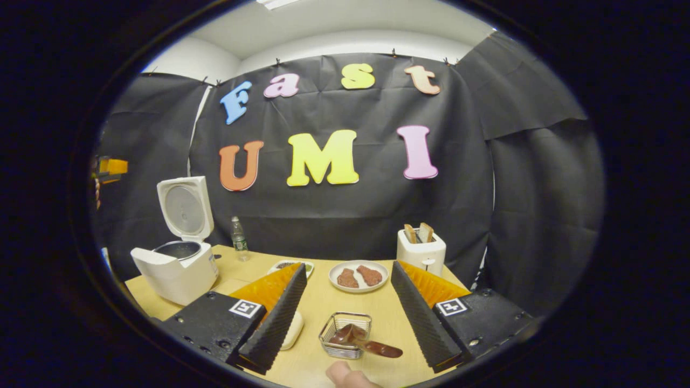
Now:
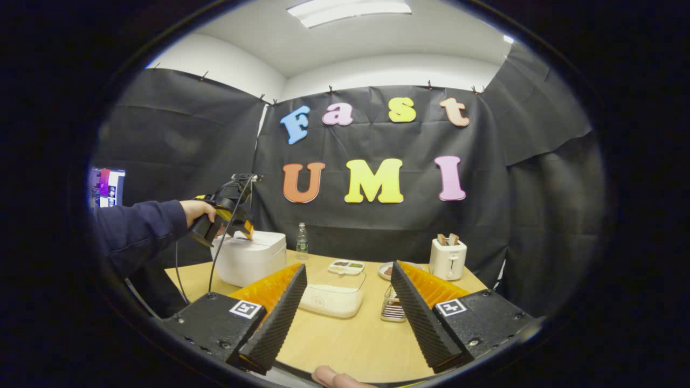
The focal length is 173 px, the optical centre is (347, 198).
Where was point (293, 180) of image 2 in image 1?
[230, 165]
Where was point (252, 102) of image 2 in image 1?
[193, 85]
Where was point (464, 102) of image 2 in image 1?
[434, 71]
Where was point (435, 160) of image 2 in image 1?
[398, 131]
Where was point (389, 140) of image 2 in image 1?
[341, 110]
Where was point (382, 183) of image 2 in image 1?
[331, 160]
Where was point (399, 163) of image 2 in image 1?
[352, 134]
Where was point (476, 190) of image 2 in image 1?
[450, 167]
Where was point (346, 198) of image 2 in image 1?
[289, 181]
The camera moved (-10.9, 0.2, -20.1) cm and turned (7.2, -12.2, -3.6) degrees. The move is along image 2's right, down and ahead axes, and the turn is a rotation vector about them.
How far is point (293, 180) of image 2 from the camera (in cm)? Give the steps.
Match in image 1: (230, 165)
Lens distortion: too large to triangulate
Estimated depth ≈ 125.5 cm
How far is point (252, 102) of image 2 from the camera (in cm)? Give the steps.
Match in image 1: (193, 85)
Lens distortion: too large to triangulate
Estimated depth ≈ 116.7 cm
